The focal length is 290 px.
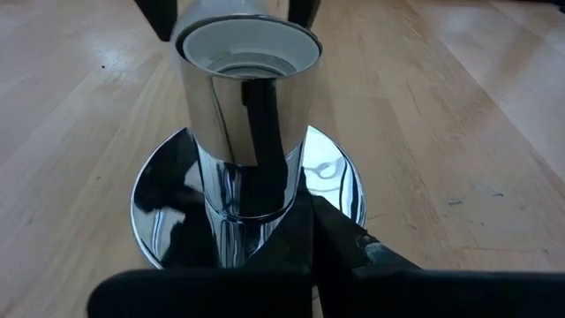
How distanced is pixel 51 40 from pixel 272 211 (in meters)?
0.245

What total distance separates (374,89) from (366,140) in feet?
0.192

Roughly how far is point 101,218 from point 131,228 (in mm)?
15

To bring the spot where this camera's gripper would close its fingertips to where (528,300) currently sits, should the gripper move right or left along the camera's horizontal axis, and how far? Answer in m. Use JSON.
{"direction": "right", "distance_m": 0.022}

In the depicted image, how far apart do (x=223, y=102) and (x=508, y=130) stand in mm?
203

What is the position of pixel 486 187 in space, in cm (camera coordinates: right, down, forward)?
(11.0, 1.4, 15.4)

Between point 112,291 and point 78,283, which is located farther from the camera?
point 78,283

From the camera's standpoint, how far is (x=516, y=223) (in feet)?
0.457

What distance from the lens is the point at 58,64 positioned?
203 mm

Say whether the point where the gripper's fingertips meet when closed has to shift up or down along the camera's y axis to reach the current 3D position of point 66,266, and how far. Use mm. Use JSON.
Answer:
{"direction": "down", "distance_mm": 21}

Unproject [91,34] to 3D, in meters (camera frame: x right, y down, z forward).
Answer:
(-0.163, -0.107, 0.238)

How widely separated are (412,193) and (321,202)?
0.070 meters

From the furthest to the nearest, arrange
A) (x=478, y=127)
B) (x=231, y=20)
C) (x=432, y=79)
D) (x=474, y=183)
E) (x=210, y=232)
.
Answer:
(x=432, y=79), (x=478, y=127), (x=474, y=183), (x=210, y=232), (x=231, y=20)

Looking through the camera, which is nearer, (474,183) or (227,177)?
(227,177)

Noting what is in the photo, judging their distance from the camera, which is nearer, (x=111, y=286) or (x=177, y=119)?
(x=111, y=286)

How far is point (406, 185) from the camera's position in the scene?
0.150 meters

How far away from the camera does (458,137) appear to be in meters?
0.181

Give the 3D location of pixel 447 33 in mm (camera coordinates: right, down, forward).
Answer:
(171, -136, 298)

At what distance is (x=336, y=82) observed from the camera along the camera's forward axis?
214mm

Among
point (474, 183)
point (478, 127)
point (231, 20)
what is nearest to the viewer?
point (231, 20)

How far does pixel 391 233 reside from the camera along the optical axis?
130mm

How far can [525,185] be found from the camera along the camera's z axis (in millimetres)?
157

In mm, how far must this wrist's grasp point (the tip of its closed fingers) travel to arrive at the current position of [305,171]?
35

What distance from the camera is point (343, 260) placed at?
0.064 metres

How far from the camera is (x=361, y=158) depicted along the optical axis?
0.161 meters

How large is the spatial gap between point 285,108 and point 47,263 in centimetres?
11.1

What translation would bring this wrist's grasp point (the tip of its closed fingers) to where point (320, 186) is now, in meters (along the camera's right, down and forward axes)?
(0.007, -0.007, 0.027)
